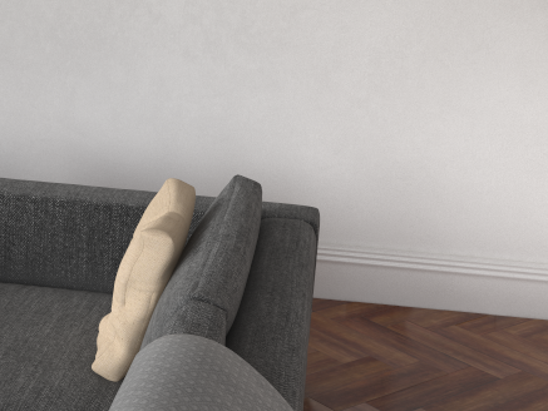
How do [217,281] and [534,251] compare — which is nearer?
[217,281]

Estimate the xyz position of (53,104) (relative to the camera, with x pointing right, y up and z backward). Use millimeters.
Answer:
(-903, 412, -4565)

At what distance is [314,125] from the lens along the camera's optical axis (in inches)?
178

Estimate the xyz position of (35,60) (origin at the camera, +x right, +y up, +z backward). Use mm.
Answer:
(-964, 584, -4522)

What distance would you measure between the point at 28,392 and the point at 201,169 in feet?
6.50

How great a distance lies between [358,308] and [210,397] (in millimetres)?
2740

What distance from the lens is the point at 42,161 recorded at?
15.2 ft

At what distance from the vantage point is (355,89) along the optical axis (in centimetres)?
448

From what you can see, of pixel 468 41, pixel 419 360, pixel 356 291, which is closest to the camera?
pixel 419 360

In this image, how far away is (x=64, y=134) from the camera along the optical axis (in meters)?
4.59

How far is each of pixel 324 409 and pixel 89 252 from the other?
927mm

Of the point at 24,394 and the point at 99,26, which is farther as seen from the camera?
the point at 99,26

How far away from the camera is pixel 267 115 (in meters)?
4.52

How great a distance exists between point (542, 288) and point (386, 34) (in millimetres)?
1242

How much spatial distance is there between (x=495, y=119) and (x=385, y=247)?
2.26 feet

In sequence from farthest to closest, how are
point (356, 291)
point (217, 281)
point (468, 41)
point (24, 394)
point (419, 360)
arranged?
point (356, 291) → point (468, 41) → point (419, 360) → point (24, 394) → point (217, 281)

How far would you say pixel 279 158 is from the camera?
457 centimetres

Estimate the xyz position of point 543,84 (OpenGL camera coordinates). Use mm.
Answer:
(1063, 475, -4423)

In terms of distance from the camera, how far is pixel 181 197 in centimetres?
305

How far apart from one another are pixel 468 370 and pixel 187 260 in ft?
5.47

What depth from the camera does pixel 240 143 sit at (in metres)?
4.56

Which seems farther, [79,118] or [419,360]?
[79,118]

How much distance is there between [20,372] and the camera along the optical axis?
9.35 feet
